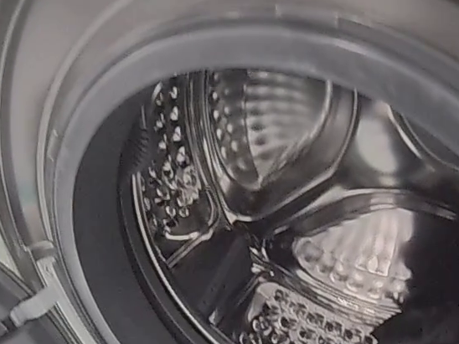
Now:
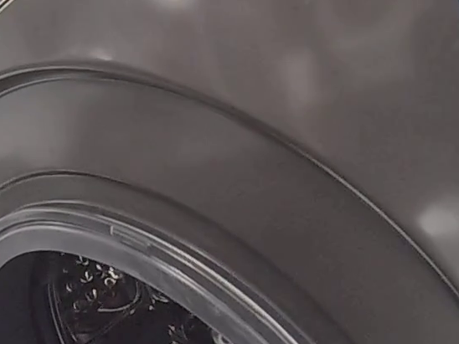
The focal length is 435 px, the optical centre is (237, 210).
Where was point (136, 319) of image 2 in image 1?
[217, 236]
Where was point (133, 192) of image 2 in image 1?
out of view
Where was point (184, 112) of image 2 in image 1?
out of view
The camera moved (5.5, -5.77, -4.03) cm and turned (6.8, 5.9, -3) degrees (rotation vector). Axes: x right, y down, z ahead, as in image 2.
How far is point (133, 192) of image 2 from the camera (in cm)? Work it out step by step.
Same point in image 1: out of view, so can't triangulate
Depth by eye ≈ 18.1 cm
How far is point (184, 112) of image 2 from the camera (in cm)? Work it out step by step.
Same point in image 1: out of view, so can't triangulate
Depth by eye ≈ 15.0 cm
